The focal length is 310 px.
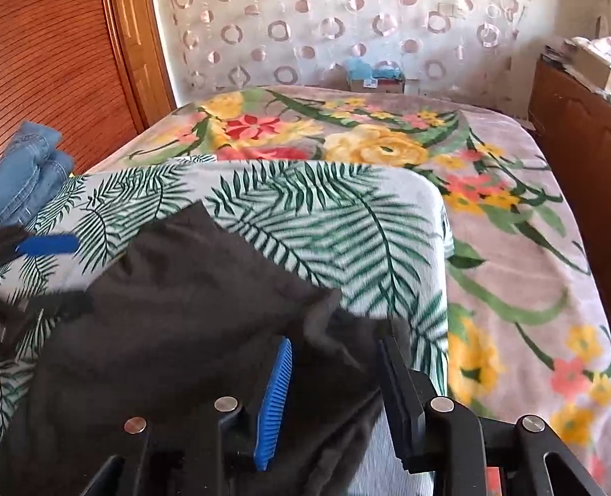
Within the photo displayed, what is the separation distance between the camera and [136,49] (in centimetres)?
156.1

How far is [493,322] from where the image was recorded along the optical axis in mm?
406

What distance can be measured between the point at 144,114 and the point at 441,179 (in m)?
1.22

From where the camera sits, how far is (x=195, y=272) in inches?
6.94

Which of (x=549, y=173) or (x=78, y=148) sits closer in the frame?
(x=549, y=173)

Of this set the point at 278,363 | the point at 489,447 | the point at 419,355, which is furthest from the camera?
the point at 419,355

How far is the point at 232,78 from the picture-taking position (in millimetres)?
1816

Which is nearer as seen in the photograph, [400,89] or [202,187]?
[202,187]

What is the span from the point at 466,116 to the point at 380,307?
3.591 feet

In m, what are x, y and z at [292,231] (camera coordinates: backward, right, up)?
(-0.212, -0.009, 0.011)

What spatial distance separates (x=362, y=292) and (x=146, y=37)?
233.6 centimetres

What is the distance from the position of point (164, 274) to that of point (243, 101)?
1142 mm

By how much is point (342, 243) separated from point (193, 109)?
1.23m

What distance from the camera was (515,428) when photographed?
58 millimetres

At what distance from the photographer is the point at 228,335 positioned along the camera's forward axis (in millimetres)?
147

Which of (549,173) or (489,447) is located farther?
(549,173)

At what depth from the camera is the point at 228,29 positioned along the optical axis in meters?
1.57

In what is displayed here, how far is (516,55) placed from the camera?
1223 millimetres

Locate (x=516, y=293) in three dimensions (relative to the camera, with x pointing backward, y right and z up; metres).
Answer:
(-0.432, 0.350, -0.071)

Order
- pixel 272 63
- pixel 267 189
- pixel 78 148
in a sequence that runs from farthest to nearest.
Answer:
pixel 272 63, pixel 78 148, pixel 267 189

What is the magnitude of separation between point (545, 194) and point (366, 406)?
30.16 inches

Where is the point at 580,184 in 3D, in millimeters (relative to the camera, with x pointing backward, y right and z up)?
(-965, 1194, 314)

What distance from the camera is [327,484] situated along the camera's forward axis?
97mm
